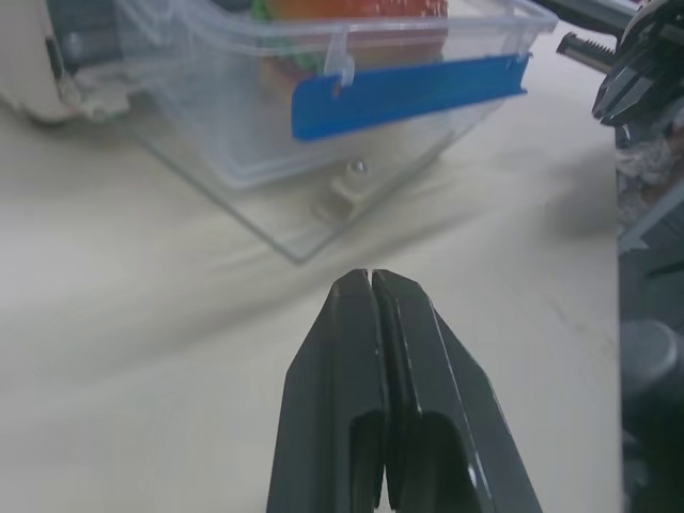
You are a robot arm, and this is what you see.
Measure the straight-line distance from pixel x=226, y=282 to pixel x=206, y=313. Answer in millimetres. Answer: 17 mm
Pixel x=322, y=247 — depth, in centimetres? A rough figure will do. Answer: 20 cm
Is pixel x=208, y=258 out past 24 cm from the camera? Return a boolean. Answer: False
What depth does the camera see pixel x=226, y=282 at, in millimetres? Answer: 174 mm
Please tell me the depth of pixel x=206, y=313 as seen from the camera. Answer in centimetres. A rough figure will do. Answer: 16 cm
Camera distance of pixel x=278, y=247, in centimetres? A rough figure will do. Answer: 19 cm
